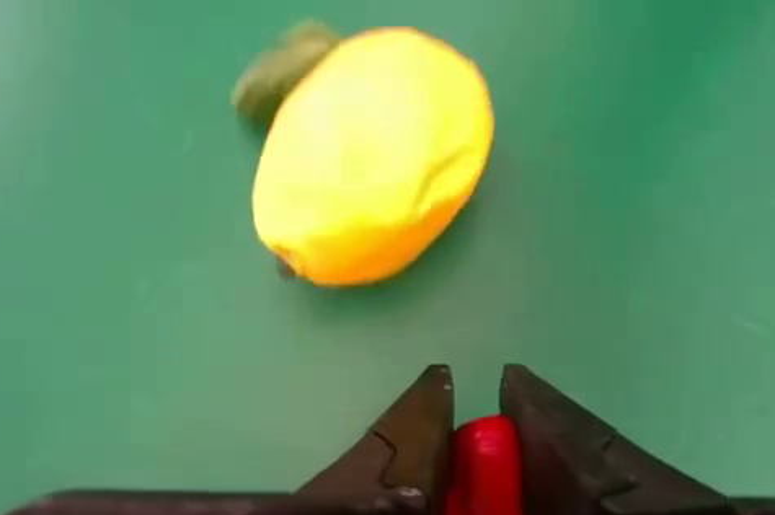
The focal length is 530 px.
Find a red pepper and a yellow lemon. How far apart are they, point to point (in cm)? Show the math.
Red pepper: pixel (480, 488), depth: about 8.8 cm
Yellow lemon: pixel (372, 155), depth: about 10.6 cm
Difference across the image: about 6.3 cm
Depth difference = 10.6 - 8.8 = 1.8 cm
Straight-line distance = sqrt(difference across the image^2 + depth difference^2) = sqrt(6.3^2 + 1.8^2) = 6.6 cm
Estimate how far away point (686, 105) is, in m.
0.168
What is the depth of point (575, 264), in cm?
14.9
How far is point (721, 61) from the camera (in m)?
0.174
